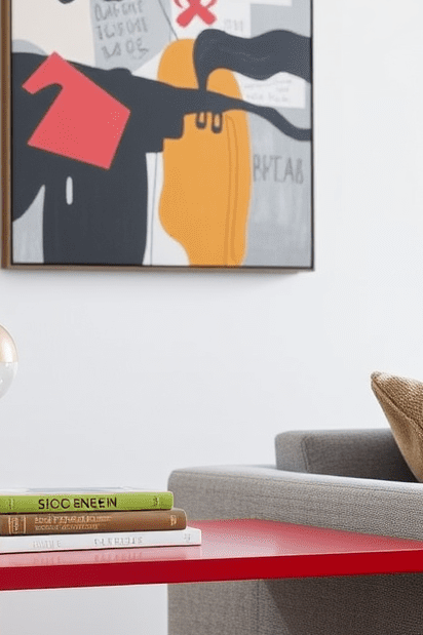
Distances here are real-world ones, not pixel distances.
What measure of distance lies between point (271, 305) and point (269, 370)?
142mm

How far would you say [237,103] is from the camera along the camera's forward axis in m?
3.78

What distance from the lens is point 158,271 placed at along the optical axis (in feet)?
12.2

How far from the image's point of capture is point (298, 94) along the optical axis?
385 centimetres

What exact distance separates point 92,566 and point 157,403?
1624 millimetres

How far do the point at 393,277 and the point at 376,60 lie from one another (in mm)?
482

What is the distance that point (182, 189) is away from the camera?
3.71m

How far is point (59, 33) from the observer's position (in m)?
3.59

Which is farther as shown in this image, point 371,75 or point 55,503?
point 371,75

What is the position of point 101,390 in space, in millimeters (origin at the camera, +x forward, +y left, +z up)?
(3669, 229, -151)

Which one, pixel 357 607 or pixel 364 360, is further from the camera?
pixel 364 360

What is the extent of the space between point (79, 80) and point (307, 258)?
636mm

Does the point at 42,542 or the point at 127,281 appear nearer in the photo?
the point at 42,542

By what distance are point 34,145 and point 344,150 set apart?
75 cm

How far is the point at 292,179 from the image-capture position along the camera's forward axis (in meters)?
3.83

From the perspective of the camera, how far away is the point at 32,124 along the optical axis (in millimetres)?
3560

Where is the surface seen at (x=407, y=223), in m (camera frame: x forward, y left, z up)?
(4.00, -0.44, 0.21)

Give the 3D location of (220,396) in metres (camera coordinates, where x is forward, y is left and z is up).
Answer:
(3.79, -0.02, -0.17)

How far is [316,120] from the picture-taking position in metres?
3.90

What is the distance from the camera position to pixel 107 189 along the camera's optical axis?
3.63 metres

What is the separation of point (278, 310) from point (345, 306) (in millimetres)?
170
